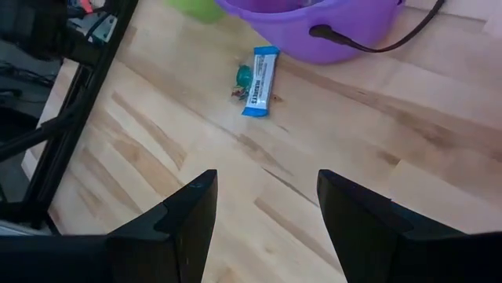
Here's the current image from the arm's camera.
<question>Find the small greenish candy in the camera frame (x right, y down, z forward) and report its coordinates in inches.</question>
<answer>(-0.2, -3.3, 13.4)</answer>
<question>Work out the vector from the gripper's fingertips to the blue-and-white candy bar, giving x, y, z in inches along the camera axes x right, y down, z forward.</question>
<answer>(0.1, -3.1, 8.3)</answer>
